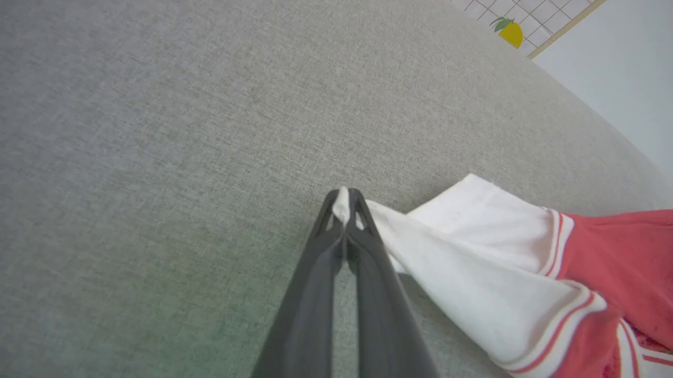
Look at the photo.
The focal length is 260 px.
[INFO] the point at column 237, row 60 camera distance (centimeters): 14.1
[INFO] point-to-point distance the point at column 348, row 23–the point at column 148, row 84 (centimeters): 13.6
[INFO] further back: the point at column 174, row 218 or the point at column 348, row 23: point at column 348, row 23
